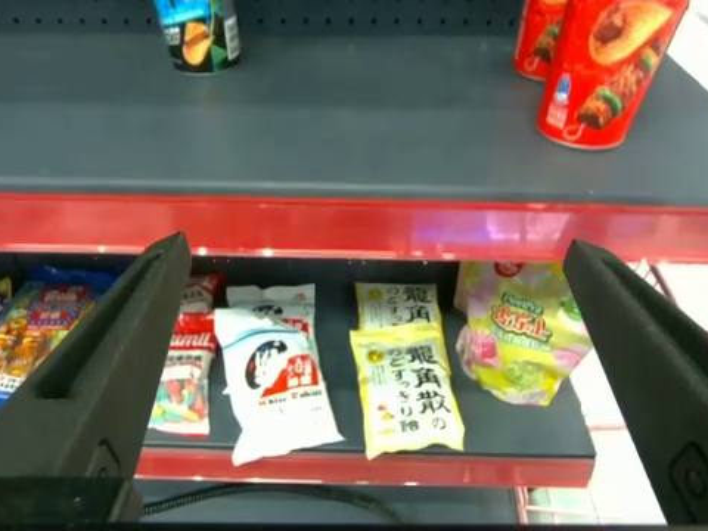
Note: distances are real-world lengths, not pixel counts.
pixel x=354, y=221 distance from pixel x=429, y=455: 390 millimeters.
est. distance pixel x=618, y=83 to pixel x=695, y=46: 3188 millimeters.
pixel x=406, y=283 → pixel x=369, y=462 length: 283 millimeters.
